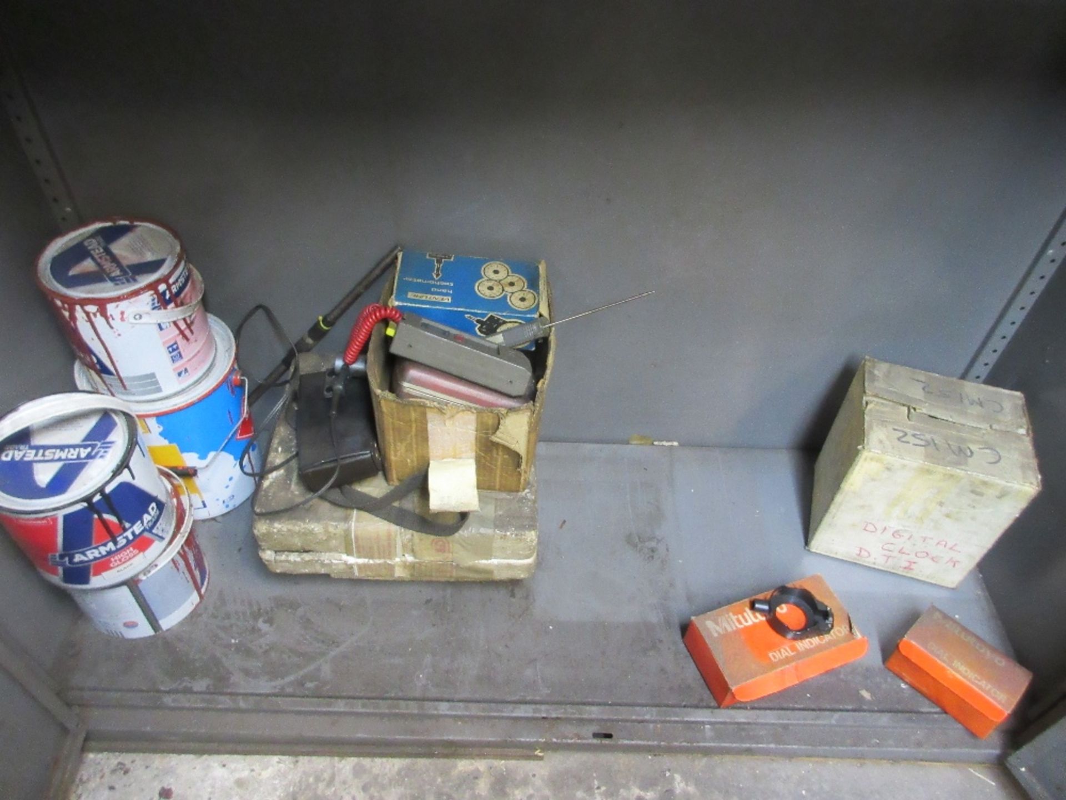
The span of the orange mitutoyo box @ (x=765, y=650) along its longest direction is 15.3 cm.
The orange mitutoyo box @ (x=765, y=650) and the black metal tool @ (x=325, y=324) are 51.1 cm apart.
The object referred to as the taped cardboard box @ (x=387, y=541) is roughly 26.1 cm long.
